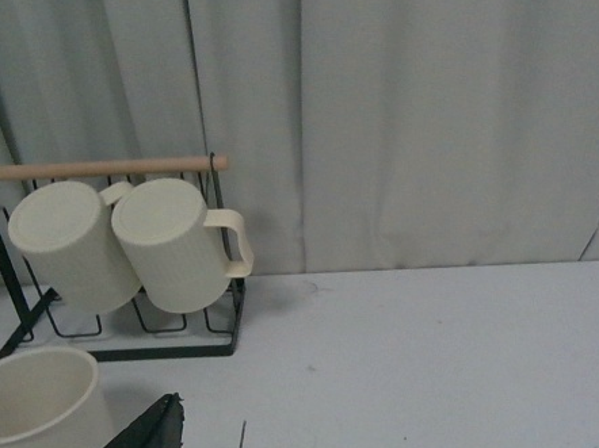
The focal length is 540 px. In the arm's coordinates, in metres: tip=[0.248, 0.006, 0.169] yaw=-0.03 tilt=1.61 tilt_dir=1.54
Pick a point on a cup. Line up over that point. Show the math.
Cup: at (33, 441)
Going straight down, the gripper lands: below the picture
Gap right in the picture: about -0.202 m
Gap up in the picture: about 0.166 m
Picture right, in the arm's axes = (cos(yaw), sin(yaw)) = (cos(-0.03), sin(-0.03)) = (1.000, -0.030)
Picture up, in the arm's axes = (-sin(yaw), cos(yaw)) = (0.030, 1.000)
Move = gap right * picture right + gap up * picture up = -0.202 * (1.000, -0.030) + 0.166 * (0.030, 1.000) = (-0.197, 0.172) m
Target = tip + move = (0.248, 0.006) + (-0.197, 0.172) = (0.051, 0.178) m
Distance to move = sqrt((-0.197)^2 + 0.172^2) = 0.262 m
Lined up before moving (within 0.02 m)? 0.262 >= 0.02, so no
